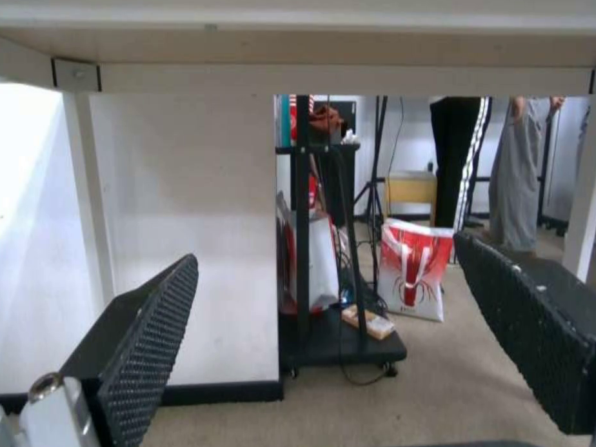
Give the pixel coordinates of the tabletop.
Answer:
(311, 49)

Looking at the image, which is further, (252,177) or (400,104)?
(400,104)

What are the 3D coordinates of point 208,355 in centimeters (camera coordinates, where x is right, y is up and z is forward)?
(-26.0, -29.0, 92.2)

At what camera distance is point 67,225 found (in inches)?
33.02

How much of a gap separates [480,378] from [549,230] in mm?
2229

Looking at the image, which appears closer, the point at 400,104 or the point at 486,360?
the point at 486,360

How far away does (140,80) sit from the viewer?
0.687 meters

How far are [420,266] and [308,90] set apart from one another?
34.22 inches

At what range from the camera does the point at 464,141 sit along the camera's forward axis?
5.884 feet

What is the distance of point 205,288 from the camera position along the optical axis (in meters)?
0.886

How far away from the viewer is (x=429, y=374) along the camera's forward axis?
3.464 feet

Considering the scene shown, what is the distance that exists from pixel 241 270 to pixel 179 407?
1.176 feet

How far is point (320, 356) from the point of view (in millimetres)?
1008

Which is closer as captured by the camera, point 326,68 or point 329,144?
point 326,68

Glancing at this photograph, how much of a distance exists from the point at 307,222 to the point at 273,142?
0.807 feet

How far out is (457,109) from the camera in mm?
1780

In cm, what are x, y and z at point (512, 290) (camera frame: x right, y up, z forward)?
(6.0, -1.4, 8.7)

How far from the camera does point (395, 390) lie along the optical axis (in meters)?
0.985
